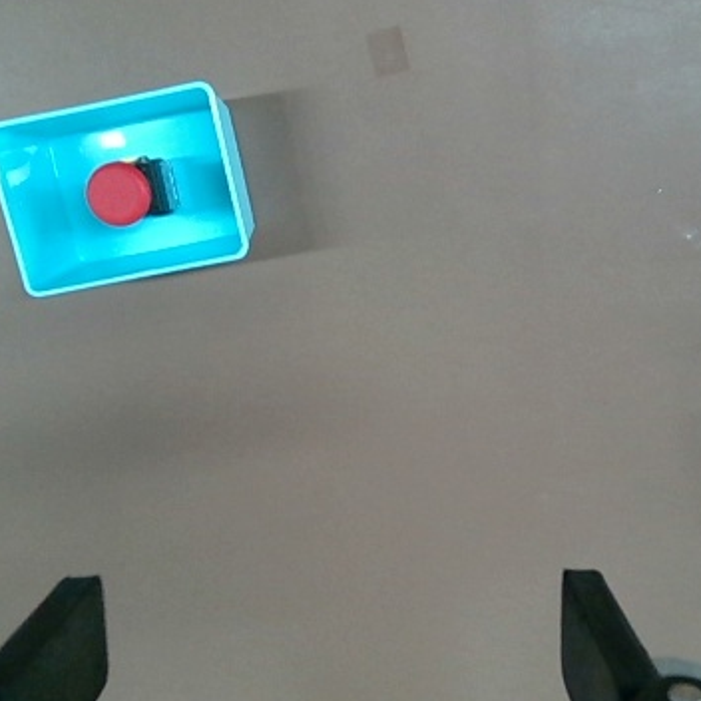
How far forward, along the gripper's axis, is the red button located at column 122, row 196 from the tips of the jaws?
~307 mm
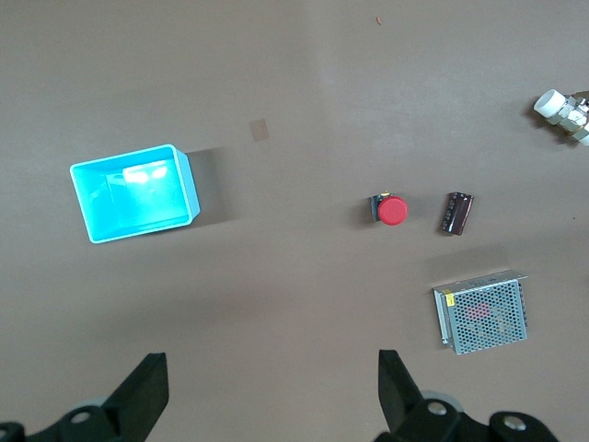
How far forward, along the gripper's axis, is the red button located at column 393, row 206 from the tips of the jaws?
~312 mm
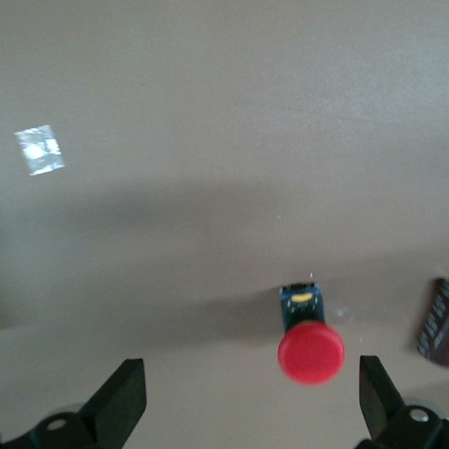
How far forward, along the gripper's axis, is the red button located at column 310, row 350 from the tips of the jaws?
~46 mm
